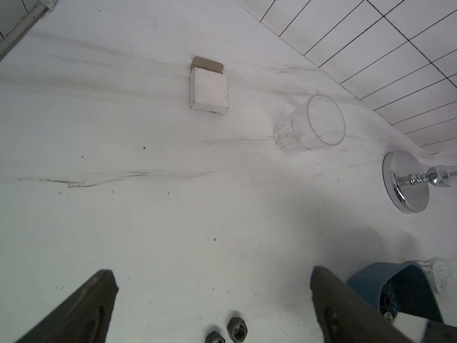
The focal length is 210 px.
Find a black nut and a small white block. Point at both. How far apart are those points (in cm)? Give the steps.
Black nut: at (236, 326), depth ≈ 28.5 cm
Small white block: at (207, 82), depth ≈ 34.2 cm
Gap across the image ≈ 33.7 cm
Depth gap = 34.2 − 28.5 = 5.7 cm
Distance = √(gap across the image² + depth gap²) = √(33.7² + 5.7²) = 34.2 cm
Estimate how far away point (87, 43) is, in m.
0.299
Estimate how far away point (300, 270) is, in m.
0.354
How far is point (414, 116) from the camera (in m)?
0.539
